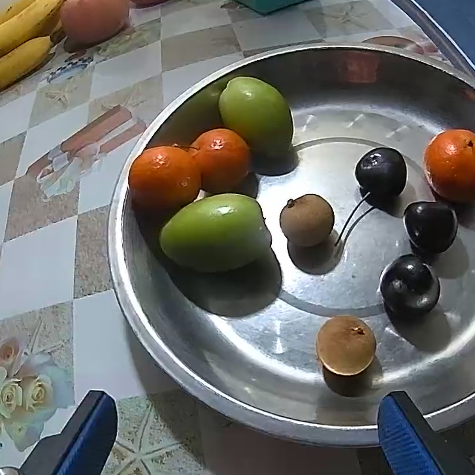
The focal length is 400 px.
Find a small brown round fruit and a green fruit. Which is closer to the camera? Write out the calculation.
Small brown round fruit: at (345, 347), depth ≈ 15.7 cm
Green fruit: at (215, 234), depth ≈ 17.9 cm
Comparison: 15.7 < 17.9
Closer to the camera: small brown round fruit
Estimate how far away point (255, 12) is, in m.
0.309
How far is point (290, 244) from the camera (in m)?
0.205
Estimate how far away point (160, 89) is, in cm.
27.9
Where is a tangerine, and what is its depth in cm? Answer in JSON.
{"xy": [222, 152], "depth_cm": 20.2}
